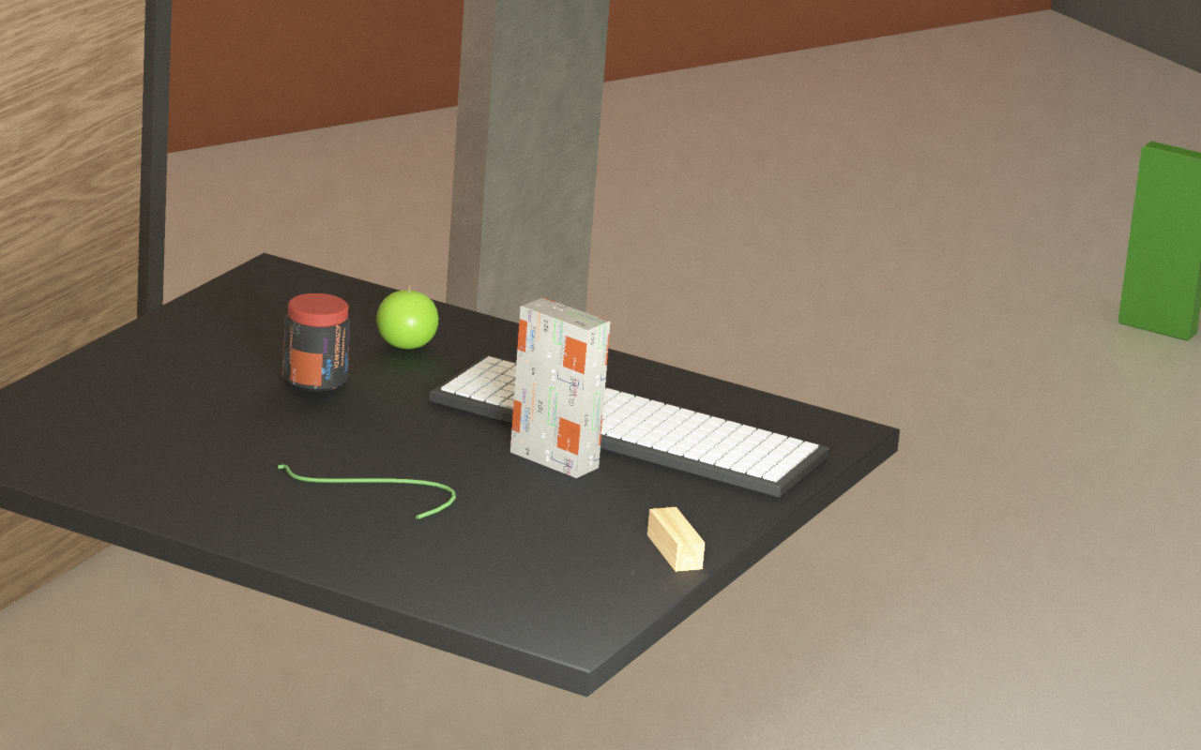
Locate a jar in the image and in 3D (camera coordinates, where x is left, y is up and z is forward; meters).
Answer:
(316, 342), at (0.317, 0.036, 4.237)

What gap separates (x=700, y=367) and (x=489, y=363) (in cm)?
196.0

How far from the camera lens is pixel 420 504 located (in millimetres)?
4013

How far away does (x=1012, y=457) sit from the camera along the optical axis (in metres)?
6.026

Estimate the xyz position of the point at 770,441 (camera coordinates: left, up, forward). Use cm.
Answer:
(-18.8, -7.3, 419.1)

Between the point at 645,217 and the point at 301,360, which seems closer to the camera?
the point at 301,360

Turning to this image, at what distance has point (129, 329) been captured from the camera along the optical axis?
4393 mm

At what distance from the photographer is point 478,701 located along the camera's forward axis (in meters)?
5.143

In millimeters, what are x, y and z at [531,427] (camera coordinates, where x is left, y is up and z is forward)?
(75, -57, 4122)

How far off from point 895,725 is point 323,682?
780 mm

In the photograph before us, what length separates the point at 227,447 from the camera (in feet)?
13.487

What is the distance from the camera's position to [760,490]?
4.101m

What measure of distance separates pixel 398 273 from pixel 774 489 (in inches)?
100.17

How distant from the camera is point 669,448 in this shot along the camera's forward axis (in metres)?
4.158

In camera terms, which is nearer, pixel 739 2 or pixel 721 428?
pixel 721 428

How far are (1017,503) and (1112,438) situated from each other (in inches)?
13.11

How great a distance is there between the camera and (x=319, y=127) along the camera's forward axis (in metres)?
7.212
